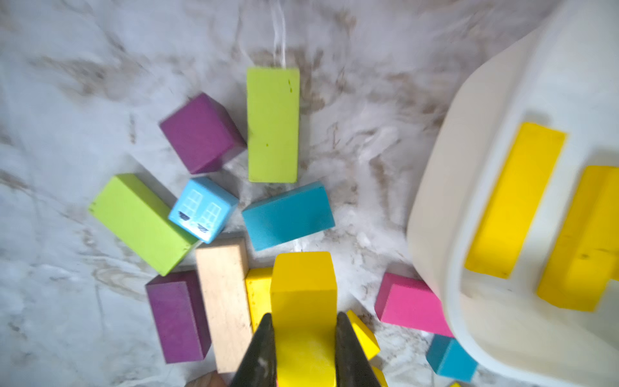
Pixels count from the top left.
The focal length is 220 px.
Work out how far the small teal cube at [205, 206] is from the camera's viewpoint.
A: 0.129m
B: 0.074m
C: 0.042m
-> A: 0.129m
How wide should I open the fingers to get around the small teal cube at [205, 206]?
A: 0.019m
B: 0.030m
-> B: 0.030m
